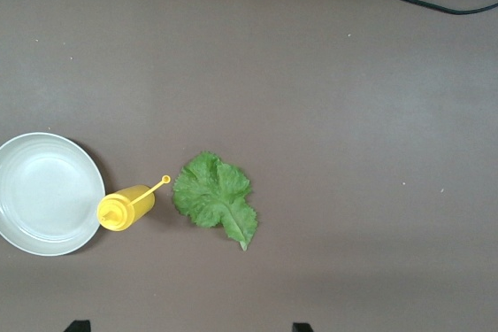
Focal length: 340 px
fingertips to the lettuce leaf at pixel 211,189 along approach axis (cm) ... 39
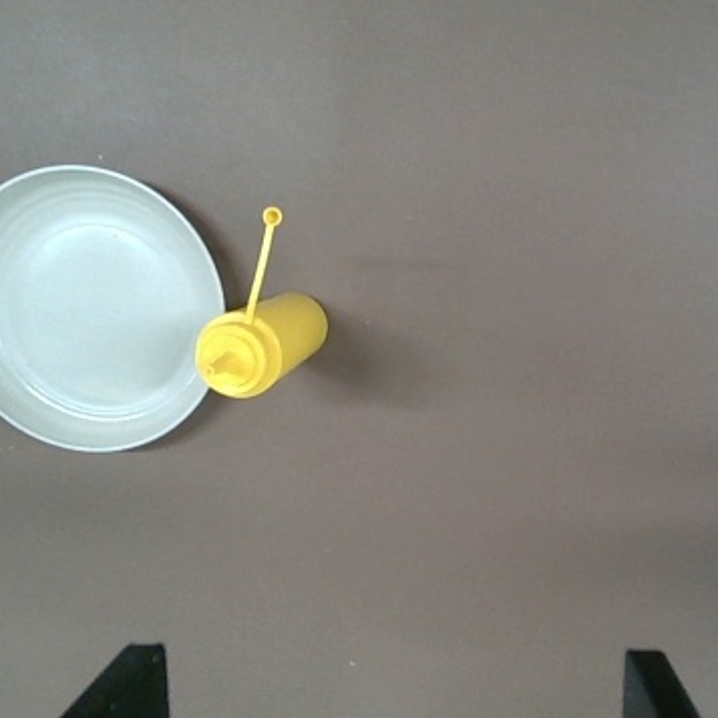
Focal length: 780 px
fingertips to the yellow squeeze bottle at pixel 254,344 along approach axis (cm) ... 25
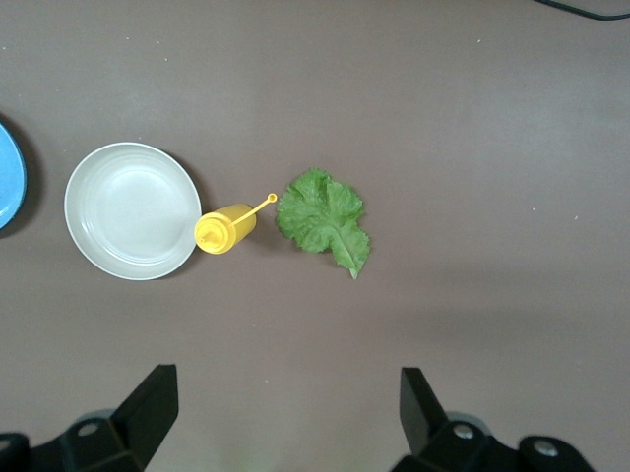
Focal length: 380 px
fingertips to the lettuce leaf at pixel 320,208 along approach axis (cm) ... 39
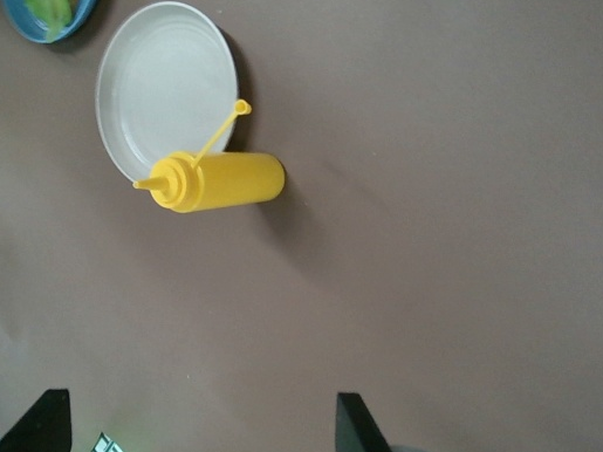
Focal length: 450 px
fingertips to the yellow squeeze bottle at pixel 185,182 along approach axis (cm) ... 17
